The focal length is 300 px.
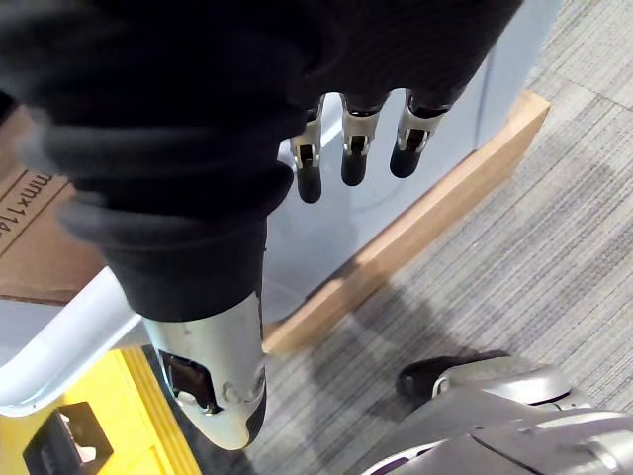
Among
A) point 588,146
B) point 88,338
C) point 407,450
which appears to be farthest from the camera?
point 588,146

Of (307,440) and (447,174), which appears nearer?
(447,174)

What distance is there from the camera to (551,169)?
53.6cm

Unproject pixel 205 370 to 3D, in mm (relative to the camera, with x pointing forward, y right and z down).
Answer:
(75, -26, 30)

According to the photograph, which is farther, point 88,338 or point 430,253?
point 430,253

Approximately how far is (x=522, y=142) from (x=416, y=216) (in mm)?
204

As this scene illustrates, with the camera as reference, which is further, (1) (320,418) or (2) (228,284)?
(1) (320,418)

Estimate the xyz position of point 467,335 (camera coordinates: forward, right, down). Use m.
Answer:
(0.519, 0.273, 0.150)

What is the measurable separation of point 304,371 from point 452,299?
31.5 centimetres

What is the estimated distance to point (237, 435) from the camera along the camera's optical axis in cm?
10.2

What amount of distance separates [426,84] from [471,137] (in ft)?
1.069

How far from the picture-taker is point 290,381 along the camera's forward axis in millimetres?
608

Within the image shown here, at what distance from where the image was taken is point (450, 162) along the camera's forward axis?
37.3 centimetres

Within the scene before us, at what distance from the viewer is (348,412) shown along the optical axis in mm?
557

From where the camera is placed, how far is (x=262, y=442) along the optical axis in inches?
23.59

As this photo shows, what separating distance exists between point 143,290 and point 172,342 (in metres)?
0.016

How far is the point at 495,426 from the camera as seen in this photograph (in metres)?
0.193

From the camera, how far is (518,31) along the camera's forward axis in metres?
0.216

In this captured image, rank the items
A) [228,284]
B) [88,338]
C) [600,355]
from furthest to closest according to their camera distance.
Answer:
1. [600,355]
2. [88,338]
3. [228,284]

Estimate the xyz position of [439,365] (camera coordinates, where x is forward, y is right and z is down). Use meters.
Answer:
(0.509, 0.221, 0.197)

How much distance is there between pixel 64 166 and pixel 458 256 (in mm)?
596

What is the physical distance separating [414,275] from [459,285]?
77mm

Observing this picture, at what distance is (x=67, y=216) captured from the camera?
2.07 inches
